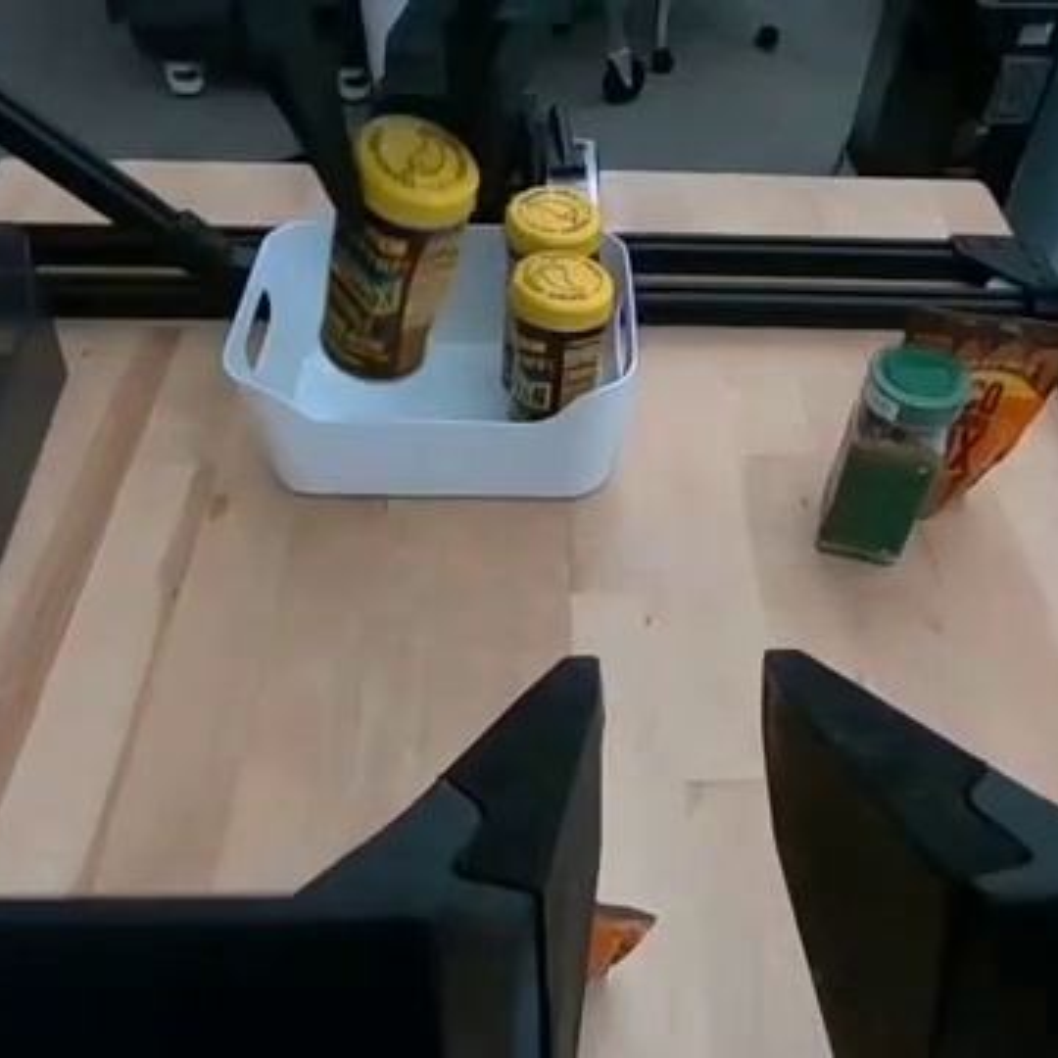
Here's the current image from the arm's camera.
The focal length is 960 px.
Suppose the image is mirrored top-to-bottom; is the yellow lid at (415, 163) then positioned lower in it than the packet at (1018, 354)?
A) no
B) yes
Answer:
B) yes
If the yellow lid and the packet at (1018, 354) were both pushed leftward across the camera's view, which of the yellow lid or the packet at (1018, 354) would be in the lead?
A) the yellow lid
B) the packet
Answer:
A) the yellow lid
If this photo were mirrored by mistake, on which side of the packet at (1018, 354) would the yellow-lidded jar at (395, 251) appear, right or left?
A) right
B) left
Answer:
A) right
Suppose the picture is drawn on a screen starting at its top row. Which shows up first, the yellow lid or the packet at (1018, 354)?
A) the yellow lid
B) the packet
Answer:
A) the yellow lid
